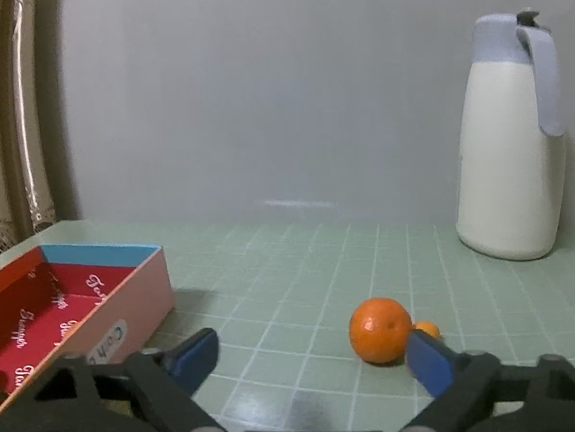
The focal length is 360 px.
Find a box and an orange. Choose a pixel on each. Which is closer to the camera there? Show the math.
Box: pixel (20, 309), depth ≈ 27.4 cm
Orange: pixel (380, 325), depth ≈ 22.0 cm
Comparison: 22.0 < 27.4
Closer to the camera: orange
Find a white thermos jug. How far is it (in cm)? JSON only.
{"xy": [510, 142], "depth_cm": 31.6}
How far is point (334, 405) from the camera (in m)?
0.204
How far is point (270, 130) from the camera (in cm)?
51.4
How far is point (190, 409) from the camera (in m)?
0.069
